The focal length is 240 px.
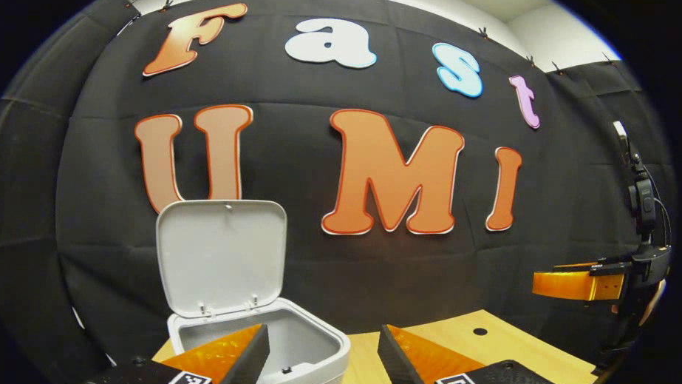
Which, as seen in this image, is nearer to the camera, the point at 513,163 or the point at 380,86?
the point at 380,86

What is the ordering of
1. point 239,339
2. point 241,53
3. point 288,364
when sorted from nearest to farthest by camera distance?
point 239,339 → point 288,364 → point 241,53

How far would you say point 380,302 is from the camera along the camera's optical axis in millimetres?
631

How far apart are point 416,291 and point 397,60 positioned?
78.8 cm

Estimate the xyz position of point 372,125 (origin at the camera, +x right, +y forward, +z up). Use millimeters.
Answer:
(77, 560, 187)

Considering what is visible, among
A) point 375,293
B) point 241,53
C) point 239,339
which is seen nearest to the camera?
point 239,339

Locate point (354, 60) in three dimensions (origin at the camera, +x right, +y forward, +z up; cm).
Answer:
(4.3, 56.3, 41.6)

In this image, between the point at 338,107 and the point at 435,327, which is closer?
the point at 338,107

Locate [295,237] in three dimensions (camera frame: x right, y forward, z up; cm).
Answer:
(-10.9, 55.4, -12.5)

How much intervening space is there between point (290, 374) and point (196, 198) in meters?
0.48

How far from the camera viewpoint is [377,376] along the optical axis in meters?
0.42

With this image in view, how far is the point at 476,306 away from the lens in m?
0.73

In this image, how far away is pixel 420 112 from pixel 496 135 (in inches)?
12.61

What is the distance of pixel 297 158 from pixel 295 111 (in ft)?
0.43

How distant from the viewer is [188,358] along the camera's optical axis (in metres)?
0.07

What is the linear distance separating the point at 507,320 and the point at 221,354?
1.28 m

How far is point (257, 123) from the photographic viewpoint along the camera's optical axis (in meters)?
0.51

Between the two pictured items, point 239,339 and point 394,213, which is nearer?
point 239,339

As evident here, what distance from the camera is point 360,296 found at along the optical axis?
0.61 m

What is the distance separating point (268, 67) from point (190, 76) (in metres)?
0.22

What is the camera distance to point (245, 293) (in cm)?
37.1

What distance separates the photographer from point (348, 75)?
1.836ft

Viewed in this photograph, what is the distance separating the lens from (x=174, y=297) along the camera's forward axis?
26.8 centimetres
